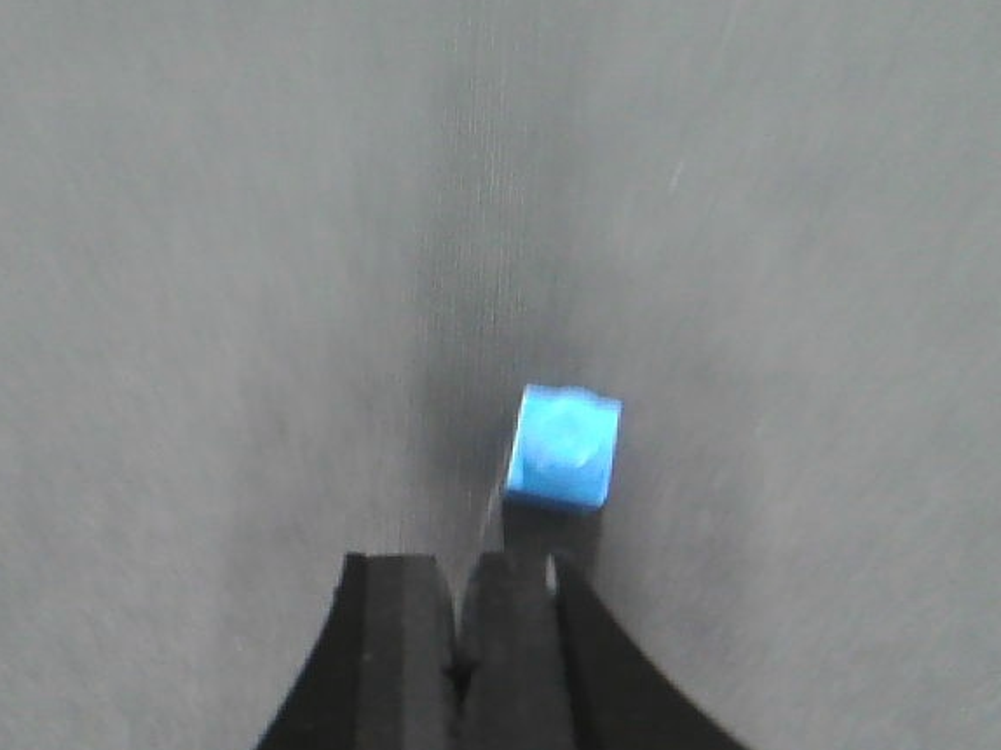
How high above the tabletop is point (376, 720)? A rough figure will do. It's 21 centimeters up.
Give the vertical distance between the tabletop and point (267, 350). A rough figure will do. It's 0 centimeters up.
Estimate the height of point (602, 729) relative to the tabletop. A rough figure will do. Its height is 22 centimeters.
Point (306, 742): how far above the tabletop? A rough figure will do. Its height is 22 centimeters.
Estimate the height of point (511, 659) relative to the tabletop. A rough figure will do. Its height is 20 centimeters.
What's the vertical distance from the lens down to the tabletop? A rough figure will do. It's 31 centimeters up.
